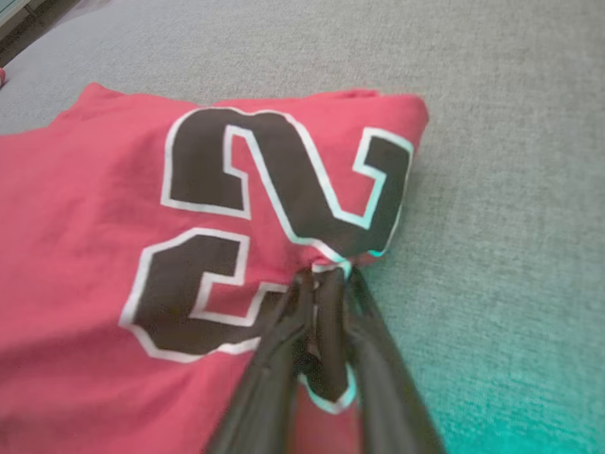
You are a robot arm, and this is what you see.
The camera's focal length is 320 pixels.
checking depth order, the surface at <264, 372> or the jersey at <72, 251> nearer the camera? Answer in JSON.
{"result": "surface at <264, 372>"}
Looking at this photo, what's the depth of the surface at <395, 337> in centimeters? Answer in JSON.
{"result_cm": 9.0}
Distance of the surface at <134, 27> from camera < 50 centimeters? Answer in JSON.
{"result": true}
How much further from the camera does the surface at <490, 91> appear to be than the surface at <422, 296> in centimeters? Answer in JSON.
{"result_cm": 3.0}
